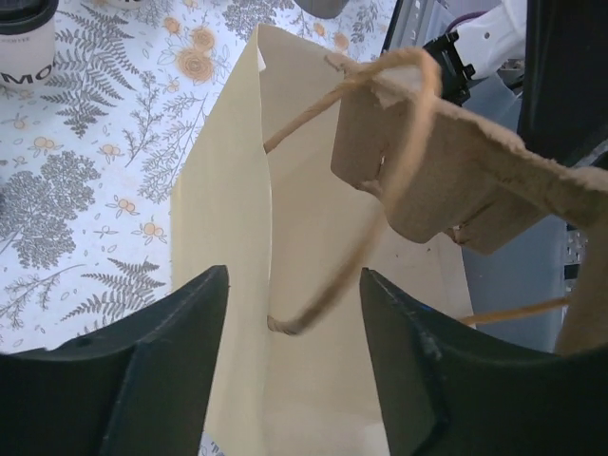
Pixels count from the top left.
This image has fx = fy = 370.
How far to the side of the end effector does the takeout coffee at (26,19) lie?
Left by 8.1 inches
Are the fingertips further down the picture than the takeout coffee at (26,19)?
Yes
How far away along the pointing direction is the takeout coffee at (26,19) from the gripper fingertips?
Around 8.6 inches
